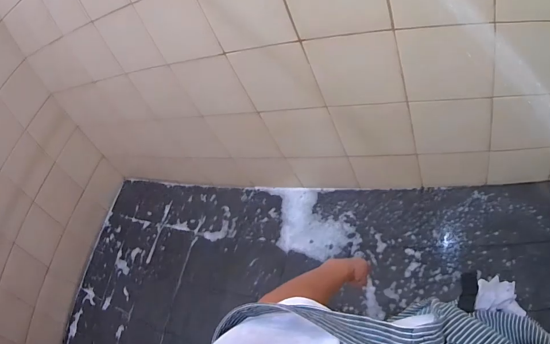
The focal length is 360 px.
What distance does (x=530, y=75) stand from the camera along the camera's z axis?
89.6 cm

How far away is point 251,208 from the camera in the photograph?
194.2 cm

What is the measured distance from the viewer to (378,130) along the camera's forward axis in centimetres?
133.9

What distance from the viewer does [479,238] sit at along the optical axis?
1.306m

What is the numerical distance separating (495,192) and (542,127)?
460mm

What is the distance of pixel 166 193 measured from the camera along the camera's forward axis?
2392mm

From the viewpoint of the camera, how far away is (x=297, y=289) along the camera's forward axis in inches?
18.46

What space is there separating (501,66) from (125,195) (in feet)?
8.537

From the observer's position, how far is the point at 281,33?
3.559 ft

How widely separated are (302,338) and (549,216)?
1549 mm

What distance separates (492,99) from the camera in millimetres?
1040

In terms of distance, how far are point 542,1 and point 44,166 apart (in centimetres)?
276.0

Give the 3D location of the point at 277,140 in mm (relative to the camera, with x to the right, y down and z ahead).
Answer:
(10, -138, 1588)

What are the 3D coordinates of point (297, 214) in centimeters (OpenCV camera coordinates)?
(10.9, 21.3, 178.4)

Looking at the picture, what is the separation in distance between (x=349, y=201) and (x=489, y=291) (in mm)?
1307

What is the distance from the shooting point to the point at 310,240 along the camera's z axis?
168.1cm

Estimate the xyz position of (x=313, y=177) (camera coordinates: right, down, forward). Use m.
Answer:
(0.194, 0.028, 1.777)
